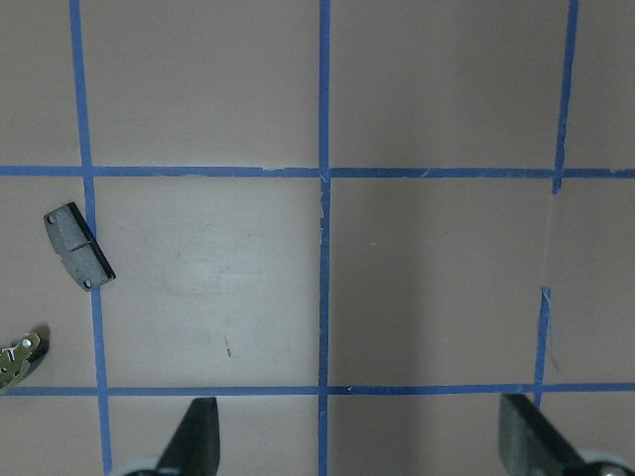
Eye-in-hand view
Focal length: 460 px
Q1. Let me know the depth of the spot at x=199, y=174. No need to be exact.
A1. 47 cm.

Q2. Looking at this photo, what's the depth of the spot at x=406, y=235? No need to be exact.
A2. 48 cm.

Q3. How far back from the lens is the spot at x=132, y=51? No need to be exact.
A3. 45 cm.

Q4. Give the depth of the spot at x=579, y=362 relative to the camera. No need to be exact.
A4. 51 cm.

Q5. Kindly provide the distance between the spot at x=142, y=310 and the spot at x=199, y=174. No need to be exact.
A5. 16 cm.

Q6. Compute the depth of the spot at x=142, y=310 in camera coordinates. No need to be exact.
A6. 49 cm.

Q7. Could you check if the spot at x=246, y=277 is closer to the camera than 30 cm?
A7. No.

